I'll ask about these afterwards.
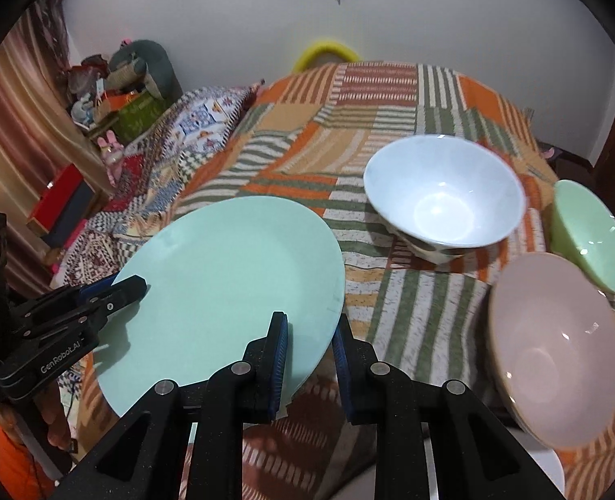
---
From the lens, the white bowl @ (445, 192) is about 9 inches away.
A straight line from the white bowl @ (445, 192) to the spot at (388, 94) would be 14 inches long.
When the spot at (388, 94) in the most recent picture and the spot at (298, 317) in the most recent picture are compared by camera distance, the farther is the spot at (388, 94) in the most recent picture.
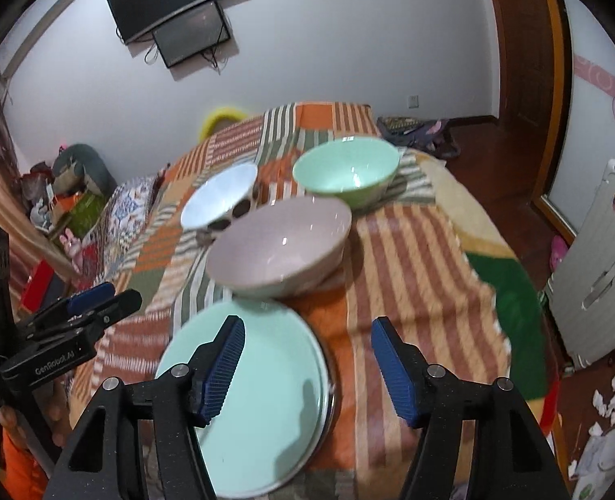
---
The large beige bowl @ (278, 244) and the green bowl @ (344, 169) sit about 6 inches from each other.
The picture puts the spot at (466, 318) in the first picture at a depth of 6 inches.
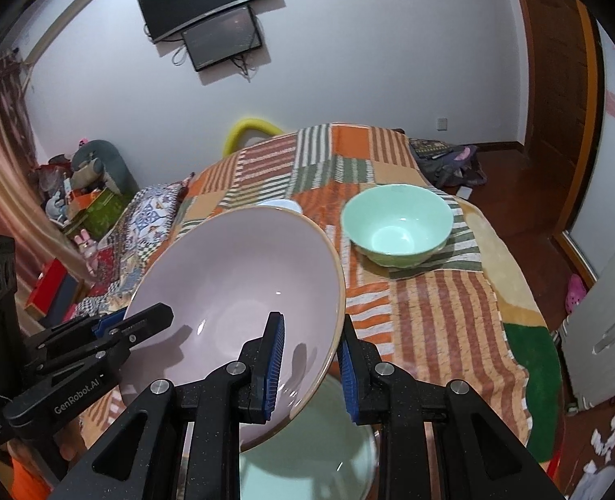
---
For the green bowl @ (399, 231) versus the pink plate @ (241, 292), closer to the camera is the pink plate.
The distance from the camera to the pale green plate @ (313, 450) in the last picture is 7 inches.
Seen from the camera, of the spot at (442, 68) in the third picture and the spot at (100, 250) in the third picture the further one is the spot at (442, 68) in the third picture.
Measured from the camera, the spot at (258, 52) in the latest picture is 41 inches away.
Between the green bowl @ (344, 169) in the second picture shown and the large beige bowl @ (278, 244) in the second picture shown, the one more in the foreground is the large beige bowl.
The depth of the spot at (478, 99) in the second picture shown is 55 inches.
